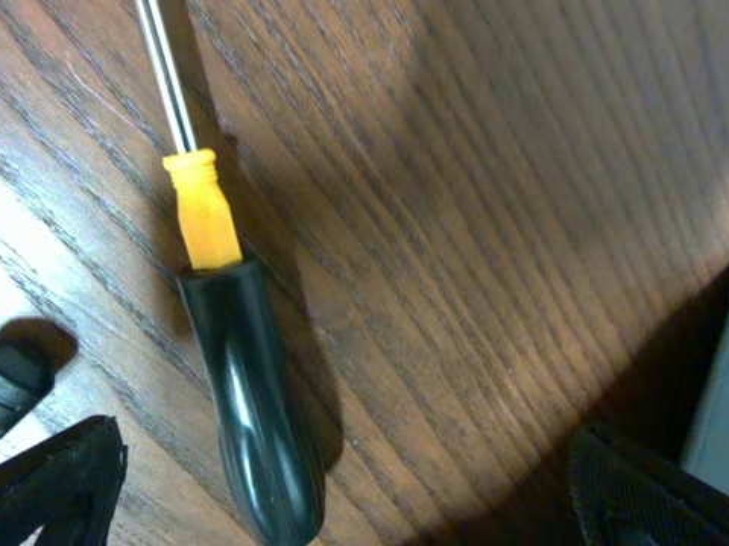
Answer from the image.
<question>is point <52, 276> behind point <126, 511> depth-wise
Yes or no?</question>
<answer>No</answer>
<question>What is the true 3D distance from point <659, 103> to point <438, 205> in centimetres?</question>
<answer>6.9</answer>
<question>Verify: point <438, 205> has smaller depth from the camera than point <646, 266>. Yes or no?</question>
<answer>Yes</answer>
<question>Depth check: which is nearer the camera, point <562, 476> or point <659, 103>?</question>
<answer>point <659, 103></answer>
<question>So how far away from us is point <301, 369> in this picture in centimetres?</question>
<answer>12.9</answer>
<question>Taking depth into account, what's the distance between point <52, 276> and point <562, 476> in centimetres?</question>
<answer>16.4</answer>
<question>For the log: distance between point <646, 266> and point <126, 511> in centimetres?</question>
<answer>16.3</answer>
